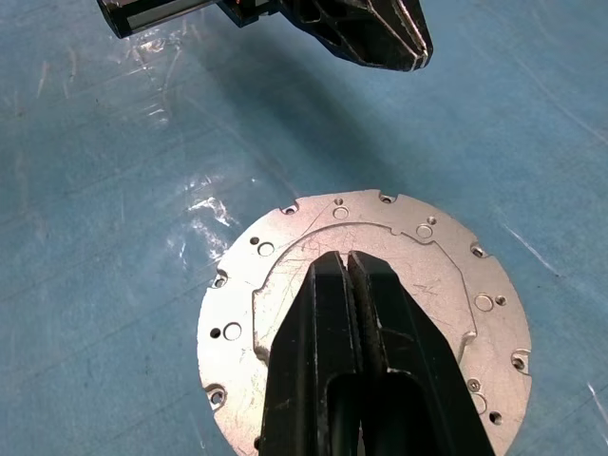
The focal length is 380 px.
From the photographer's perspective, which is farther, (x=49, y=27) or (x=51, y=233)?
(x=49, y=27)

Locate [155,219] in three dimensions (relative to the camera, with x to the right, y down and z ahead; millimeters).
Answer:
(-69, -5, 179)

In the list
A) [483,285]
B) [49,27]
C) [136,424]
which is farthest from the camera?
[49,27]

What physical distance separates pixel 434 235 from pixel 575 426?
84 millimetres

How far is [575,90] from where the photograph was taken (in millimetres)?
203

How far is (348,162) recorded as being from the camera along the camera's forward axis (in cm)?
18.9

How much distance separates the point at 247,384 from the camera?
3.88 inches

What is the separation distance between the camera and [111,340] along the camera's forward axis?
0.501 feet

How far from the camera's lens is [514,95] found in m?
0.204

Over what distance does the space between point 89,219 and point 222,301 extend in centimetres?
10.8

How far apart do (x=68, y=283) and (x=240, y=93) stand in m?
0.134

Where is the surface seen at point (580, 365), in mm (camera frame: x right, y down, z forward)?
(104, 50, 137)

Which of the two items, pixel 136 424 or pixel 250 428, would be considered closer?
pixel 250 428

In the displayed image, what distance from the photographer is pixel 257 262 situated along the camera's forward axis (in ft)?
0.394

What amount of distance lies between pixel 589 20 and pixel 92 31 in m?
0.324

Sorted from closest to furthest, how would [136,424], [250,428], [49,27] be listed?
[250,428], [136,424], [49,27]

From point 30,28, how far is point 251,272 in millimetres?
272

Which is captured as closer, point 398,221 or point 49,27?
point 398,221

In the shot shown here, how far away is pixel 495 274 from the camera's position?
11.9 cm

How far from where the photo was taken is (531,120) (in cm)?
19.4

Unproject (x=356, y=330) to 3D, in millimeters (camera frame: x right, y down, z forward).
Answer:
(10, 18, 69)

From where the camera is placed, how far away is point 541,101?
7.91 inches
